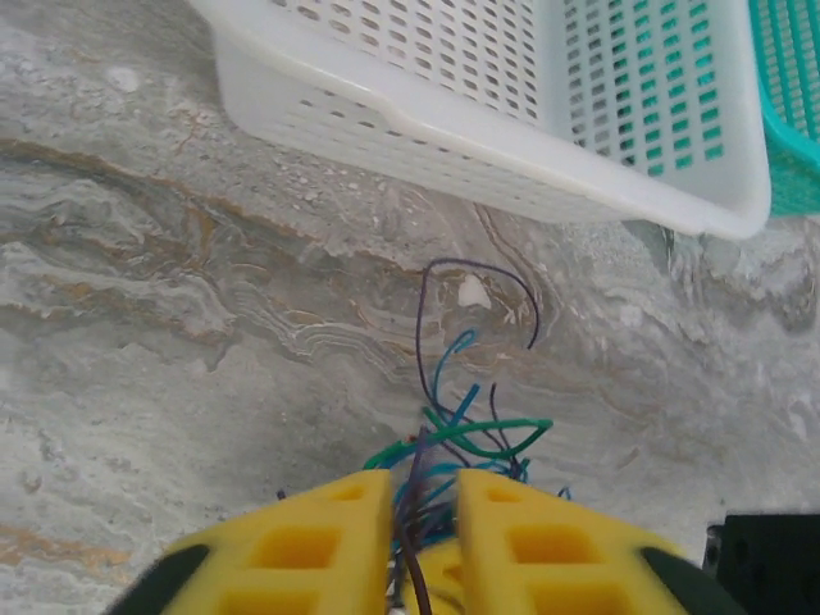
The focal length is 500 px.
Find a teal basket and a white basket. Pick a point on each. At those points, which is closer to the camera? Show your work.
Teal basket: pixel (784, 24), depth ≈ 46.5 cm
White basket: pixel (542, 109), depth ≈ 30.9 cm
Compare the depths: 30.9 < 46.5
Closer: white basket
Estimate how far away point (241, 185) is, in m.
0.21
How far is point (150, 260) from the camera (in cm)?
18.5
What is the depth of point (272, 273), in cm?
20.9
